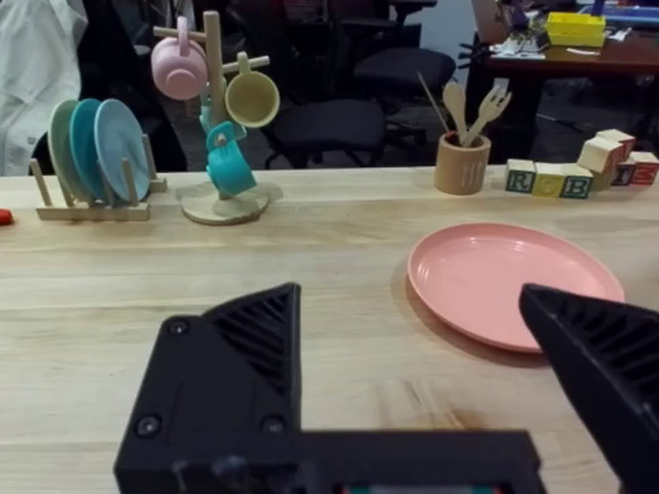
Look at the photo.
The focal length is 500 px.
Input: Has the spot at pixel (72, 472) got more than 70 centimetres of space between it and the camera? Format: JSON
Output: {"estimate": false}
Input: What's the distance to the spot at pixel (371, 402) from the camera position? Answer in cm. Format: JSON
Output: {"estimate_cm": 36.1}
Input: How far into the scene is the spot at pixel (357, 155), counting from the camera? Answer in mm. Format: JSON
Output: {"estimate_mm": 2477}
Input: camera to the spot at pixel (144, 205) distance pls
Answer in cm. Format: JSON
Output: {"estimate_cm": 56.1}
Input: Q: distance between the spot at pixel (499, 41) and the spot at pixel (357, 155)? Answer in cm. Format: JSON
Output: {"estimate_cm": 107.9}
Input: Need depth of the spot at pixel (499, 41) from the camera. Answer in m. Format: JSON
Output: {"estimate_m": 1.465}
